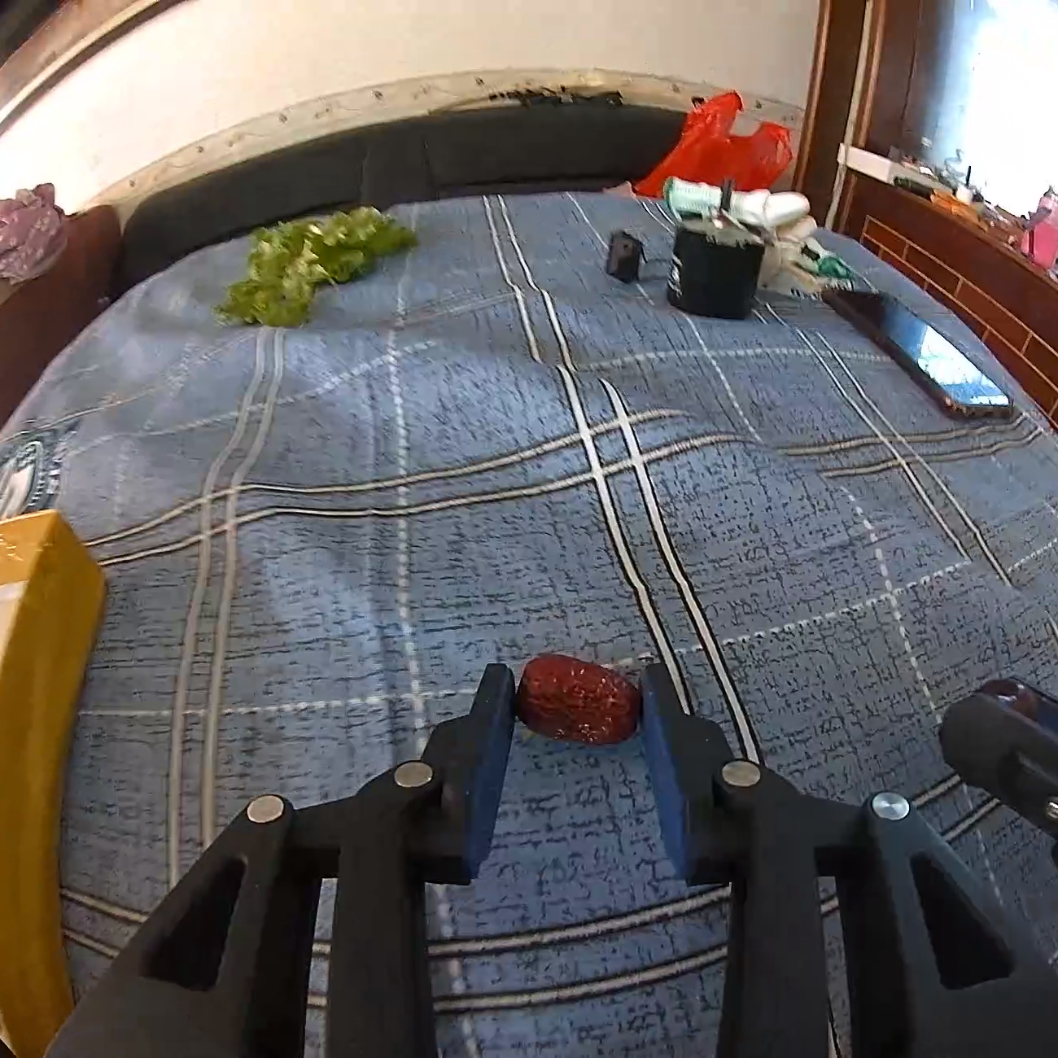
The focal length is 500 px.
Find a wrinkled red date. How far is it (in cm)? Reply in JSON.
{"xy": [576, 711], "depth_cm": 10.9}
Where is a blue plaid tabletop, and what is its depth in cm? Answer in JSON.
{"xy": [742, 504], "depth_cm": 16.3}
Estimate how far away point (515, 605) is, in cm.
14.4
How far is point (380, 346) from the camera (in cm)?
20.5
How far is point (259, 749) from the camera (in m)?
0.110
